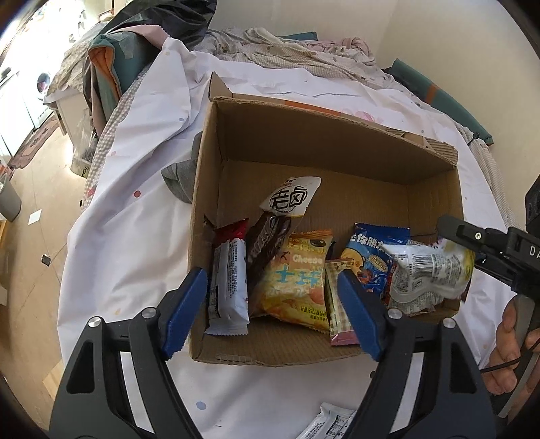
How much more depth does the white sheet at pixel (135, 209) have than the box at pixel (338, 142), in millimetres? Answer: Approximately 46 millimeters.
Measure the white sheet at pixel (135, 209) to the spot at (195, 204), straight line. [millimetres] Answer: Approximately 172 millimeters.
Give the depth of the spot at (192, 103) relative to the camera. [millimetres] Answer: Approximately 349 millimeters.
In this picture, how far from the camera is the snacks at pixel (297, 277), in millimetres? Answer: Approximately 166 millimeters.
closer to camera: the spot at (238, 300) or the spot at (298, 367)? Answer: The spot at (238, 300).
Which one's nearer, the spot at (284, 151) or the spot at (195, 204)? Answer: The spot at (195, 204).
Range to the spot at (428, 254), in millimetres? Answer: Approximately 139 millimeters.
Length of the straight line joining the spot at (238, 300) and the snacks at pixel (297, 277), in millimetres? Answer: Approximately 52 millimeters.
